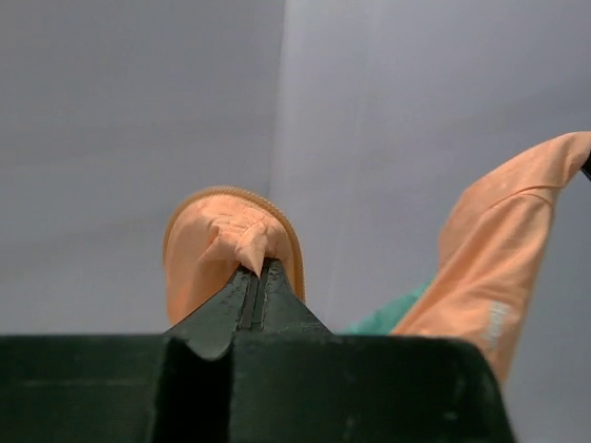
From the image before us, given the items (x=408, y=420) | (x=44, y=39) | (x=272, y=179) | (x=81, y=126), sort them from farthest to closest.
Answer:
(x=272, y=179) → (x=81, y=126) → (x=44, y=39) → (x=408, y=420)

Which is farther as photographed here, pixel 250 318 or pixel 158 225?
pixel 158 225

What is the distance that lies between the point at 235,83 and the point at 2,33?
473 millimetres

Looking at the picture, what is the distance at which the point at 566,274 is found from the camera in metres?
0.758

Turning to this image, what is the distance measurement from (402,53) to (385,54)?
0.123 ft

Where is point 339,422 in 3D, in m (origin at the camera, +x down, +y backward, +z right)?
(0.015, -0.030, 0.003)

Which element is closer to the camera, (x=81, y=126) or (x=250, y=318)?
(x=250, y=318)

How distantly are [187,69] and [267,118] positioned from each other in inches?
10.68

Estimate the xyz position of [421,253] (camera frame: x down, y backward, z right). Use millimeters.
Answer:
(70, -917, 275)

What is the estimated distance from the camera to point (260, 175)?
1.107 metres

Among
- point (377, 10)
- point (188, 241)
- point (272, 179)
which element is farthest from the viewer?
point (272, 179)

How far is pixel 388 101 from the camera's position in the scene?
34.88 inches

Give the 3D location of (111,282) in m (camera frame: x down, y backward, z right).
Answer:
(0.127, -0.847, -0.384)

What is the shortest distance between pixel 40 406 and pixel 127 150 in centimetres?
83.3

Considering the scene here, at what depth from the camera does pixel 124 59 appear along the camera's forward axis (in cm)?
73.6

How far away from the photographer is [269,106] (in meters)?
1.058

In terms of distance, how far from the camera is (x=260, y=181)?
3.656 feet

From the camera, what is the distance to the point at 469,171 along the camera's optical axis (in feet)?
2.690

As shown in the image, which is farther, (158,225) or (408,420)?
(158,225)

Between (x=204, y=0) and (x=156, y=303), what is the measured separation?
2.215ft

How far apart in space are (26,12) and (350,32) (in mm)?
615

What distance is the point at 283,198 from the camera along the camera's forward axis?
1124mm

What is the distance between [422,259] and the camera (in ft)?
3.015
